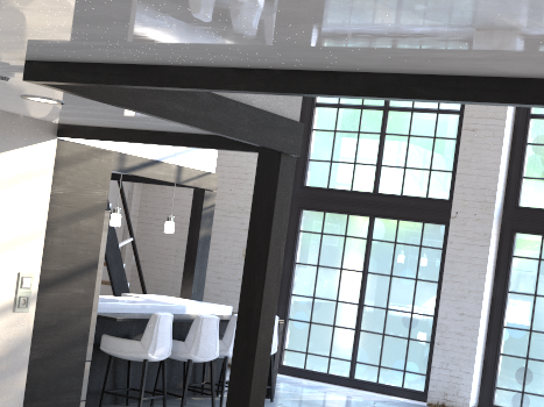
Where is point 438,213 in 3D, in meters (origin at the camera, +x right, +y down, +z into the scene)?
(2.05, 0.12, 12.61)

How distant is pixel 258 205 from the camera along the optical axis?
19.4 feet

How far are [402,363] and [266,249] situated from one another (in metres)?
7.28

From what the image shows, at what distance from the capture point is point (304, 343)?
13.5 meters

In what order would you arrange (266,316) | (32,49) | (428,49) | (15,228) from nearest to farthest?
1. (428,49)
2. (32,49)
3. (266,316)
4. (15,228)

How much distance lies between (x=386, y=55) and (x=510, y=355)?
31.0 ft

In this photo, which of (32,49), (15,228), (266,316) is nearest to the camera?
(32,49)

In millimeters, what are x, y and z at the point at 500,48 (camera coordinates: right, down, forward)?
(624, -426, 2800)

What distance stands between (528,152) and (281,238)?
22.7 feet

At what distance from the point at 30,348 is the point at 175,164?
4.34m

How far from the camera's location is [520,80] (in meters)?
3.16

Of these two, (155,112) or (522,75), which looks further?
(155,112)

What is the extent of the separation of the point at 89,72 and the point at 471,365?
8.66 metres

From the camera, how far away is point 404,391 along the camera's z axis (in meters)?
12.6

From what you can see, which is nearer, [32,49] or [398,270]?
[32,49]

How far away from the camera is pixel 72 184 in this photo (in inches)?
286

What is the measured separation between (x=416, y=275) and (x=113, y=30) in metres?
9.73

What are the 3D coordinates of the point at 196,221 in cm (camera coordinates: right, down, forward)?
(-83, 21, 1164)

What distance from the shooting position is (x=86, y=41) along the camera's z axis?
3677 mm

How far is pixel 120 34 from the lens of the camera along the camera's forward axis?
11.3 ft

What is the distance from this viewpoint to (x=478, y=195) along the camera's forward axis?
1208 centimetres

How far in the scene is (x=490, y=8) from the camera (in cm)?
240
